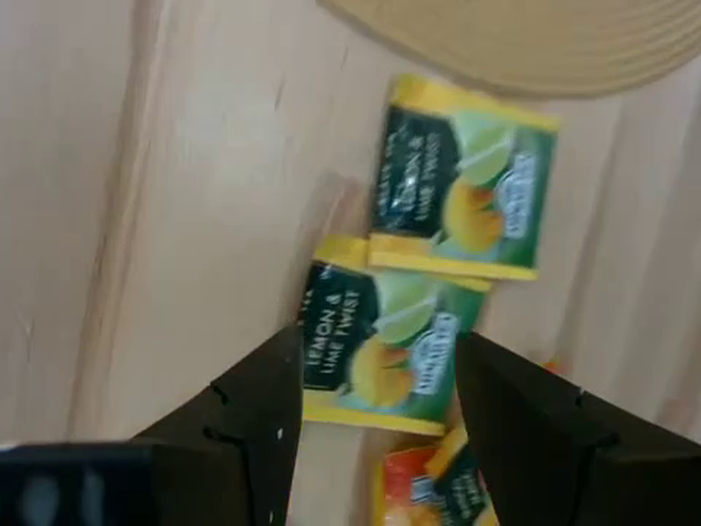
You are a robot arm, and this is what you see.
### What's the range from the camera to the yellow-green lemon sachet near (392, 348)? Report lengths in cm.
17.1

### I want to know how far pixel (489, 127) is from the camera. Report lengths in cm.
17.5

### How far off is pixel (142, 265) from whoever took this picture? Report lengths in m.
0.136

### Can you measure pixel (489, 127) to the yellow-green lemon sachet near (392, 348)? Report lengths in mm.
88

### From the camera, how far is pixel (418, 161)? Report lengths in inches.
6.5

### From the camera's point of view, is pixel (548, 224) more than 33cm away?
no

